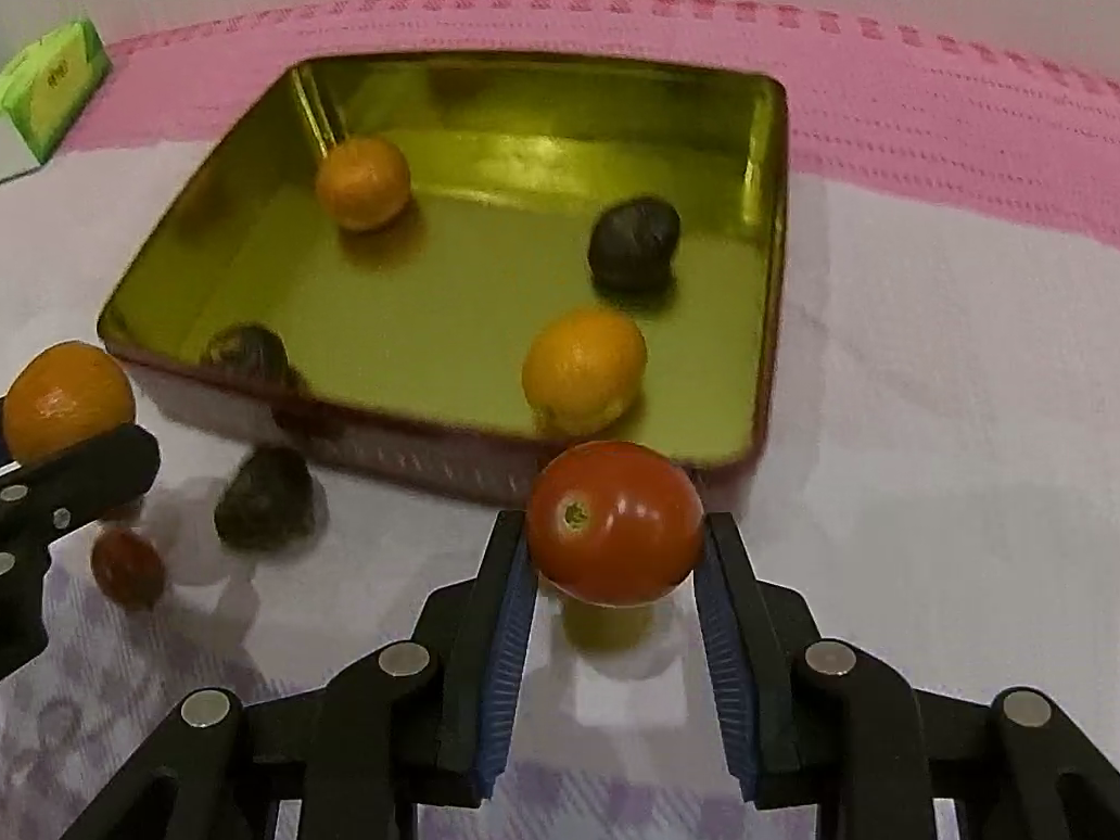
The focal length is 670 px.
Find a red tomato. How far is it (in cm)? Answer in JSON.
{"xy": [614, 518], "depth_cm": 10.2}
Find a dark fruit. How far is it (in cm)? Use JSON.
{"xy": [632, 244], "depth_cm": 23.1}
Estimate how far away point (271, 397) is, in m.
0.170
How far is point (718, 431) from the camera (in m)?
0.214
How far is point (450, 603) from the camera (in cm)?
9.2
